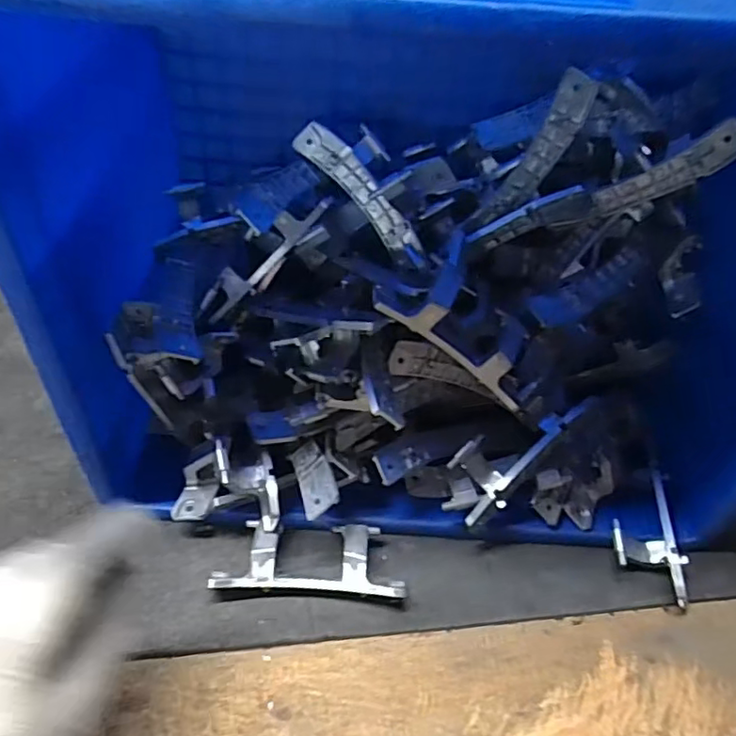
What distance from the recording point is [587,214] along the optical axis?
493 mm

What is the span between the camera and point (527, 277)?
559 mm

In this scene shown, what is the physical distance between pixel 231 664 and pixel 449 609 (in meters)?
0.170

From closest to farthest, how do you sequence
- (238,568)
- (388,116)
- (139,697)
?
(139,697)
(238,568)
(388,116)

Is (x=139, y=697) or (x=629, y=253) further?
(x=629, y=253)

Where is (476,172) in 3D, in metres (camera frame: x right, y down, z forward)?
(0.099, -0.178, 0.547)

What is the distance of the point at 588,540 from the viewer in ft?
1.690

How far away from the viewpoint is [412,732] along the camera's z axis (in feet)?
1.361

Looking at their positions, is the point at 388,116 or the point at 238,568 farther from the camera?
the point at 388,116

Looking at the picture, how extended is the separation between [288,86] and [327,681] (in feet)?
1.665

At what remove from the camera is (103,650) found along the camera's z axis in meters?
0.303

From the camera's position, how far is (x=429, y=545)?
0.525 meters

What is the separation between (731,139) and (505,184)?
160 mm

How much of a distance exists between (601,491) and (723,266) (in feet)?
0.722

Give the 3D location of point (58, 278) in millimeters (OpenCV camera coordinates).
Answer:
(-200, -58, 387)

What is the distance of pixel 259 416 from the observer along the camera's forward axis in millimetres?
491

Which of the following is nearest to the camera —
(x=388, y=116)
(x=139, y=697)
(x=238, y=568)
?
(x=139, y=697)

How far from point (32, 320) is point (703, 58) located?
552 millimetres

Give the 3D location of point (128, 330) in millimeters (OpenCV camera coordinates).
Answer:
(-185, -29, 463)

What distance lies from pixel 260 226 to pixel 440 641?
0.344 metres

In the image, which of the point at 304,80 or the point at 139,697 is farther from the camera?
the point at 304,80

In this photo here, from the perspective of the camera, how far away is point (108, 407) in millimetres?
468

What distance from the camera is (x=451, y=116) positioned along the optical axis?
54.8 cm
